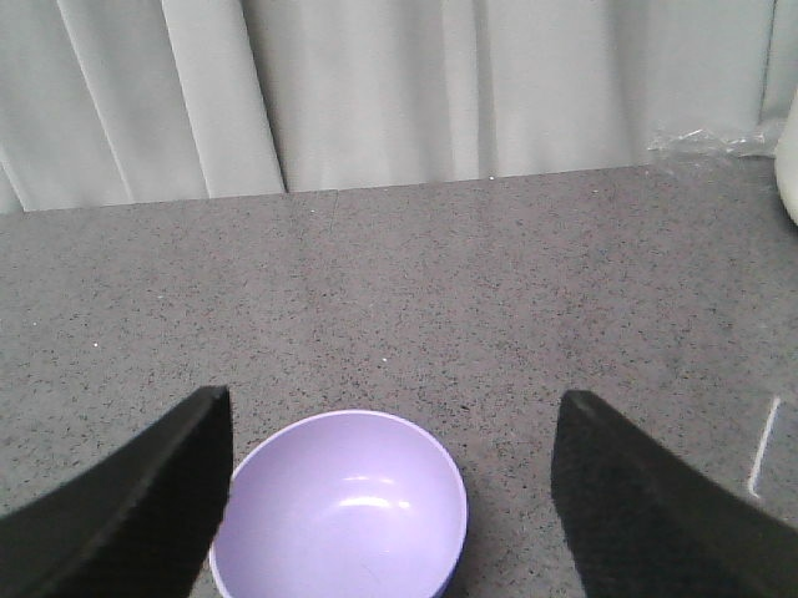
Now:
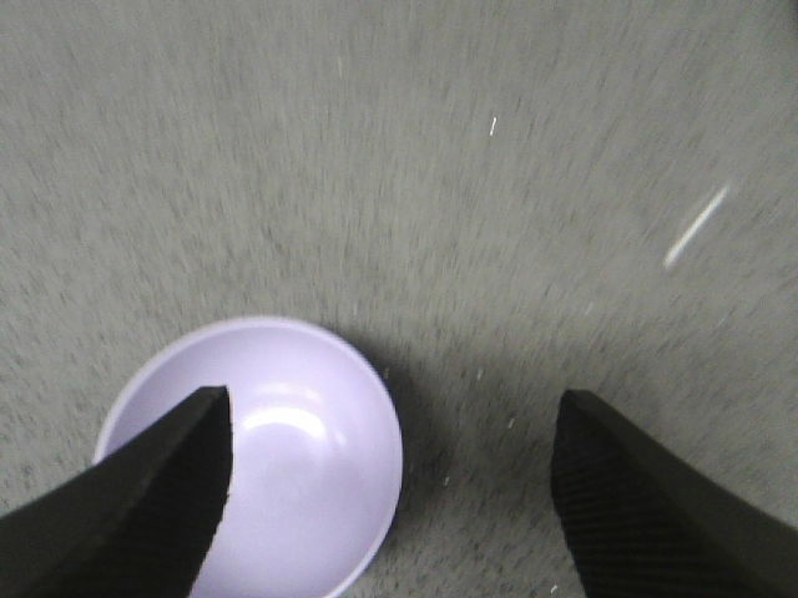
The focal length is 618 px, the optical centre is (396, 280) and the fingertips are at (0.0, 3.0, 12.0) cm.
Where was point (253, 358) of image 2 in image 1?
[342, 444]
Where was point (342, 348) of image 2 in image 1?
[415, 425]
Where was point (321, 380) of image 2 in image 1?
[397, 465]
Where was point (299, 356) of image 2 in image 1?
[380, 441]
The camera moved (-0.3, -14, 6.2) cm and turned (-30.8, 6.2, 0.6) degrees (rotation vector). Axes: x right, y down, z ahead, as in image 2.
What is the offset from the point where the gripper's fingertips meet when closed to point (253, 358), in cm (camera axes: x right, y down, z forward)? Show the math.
Match in image 1: (342, 444)
Lens distortion: small
Without the rotation = (342, 444) rotated by (30.8, -6.2, -0.6) degrees = (272, 104)
Parallax in y = 104 - 358 = -254 px
Pixels from centre = 104 - 280 = -176 px
Depth = (focal length * move down - pixels from centre * move ahead) / parallax = (618 * (-14) - (-176) * 6.2) / (-254) = (-8652 - (-1091.2)) / (-254) = -7560.8 / (-254) = 29.8 cm
Right of the camera = (x - centre x) * depth / focal length = (253 - 396) * 29.8 / 618 = -6.9 cm
Down from the camera = (y - centre y) * depth / focal length = (358 - 280) * 29.8 / 618 = 3.8 cm
From the fingertips = (right, down, depth) - fingertips = (-6.9, 3.8, 29.8) - (0.0, 3.0, 12.0) = (-6.9, 0.8, 17.8) cm
Between the fingers? no
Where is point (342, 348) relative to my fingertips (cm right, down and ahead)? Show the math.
Match in image 1: (415, 425)
Lens distortion: small
Without the rotation = (415, 425) rotated by (30.8, -6.2, -0.6) degrees = (346, 84)
Parallax in y = 84 - 348 = -264 px
Pixels from centre = 84 - 280 = -196 px
Depth = (focal length * move down - pixels from centre * move ahead) / parallax = (618 * (-14) - (-196) * 6.2) / (-264) = (-8652 - (-1215.2)) / (-264) = -7436.8 / (-264) = 28.2 cm
Right of the camera = (x - centre x) * depth / focal length = (342 - 396) * 28.2 / 618 = -2.5 cm
Down from the camera = (y - centre y) * depth / focal length = (348 - 280) * 28.2 / 618 = 3.1 cm
From the fingertips = (right, down, depth) - fingertips = (-2.5, 3.1, 28.2) - (0.0, 3.0, 12.0) = (-2.5, 0.1, 16.2) cm
Between the fingers? no
